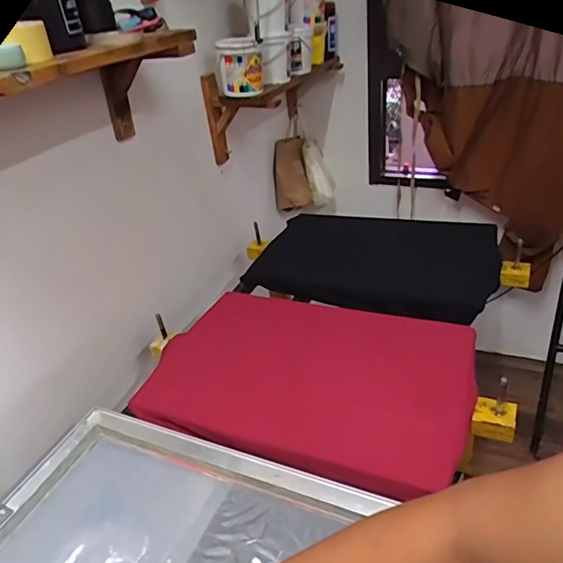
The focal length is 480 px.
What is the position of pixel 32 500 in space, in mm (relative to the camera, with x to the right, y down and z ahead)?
(-401, 353, 774)

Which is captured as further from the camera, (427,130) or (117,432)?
(427,130)

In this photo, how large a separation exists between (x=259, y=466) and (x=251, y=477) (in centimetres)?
2.0

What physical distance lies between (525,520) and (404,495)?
46.7cm

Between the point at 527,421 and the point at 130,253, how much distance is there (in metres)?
1.52

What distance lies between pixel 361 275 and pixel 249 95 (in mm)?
556

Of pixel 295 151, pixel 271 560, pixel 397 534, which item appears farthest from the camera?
pixel 295 151

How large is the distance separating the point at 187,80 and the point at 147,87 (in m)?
0.14

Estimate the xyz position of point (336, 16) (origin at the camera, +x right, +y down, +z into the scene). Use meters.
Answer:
(0.171, -0.820, 1.488)

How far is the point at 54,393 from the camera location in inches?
51.02

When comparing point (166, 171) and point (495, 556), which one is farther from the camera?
point (166, 171)

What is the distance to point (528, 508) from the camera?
0.32 m

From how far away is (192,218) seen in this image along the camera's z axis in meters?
1.43

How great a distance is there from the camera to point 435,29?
1.31 meters

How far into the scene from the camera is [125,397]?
1182 mm

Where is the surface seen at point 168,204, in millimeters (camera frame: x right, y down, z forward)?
(-327, -223, 1395)

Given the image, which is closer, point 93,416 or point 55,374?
point 93,416

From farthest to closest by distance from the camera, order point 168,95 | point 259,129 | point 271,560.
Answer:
point 259,129 → point 168,95 → point 271,560

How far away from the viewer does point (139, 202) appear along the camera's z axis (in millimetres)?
1367

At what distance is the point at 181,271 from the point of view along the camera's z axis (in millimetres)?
1480

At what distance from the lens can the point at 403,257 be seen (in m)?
1.22

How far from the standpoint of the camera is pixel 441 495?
0.38m

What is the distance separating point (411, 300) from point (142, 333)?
2.619 ft
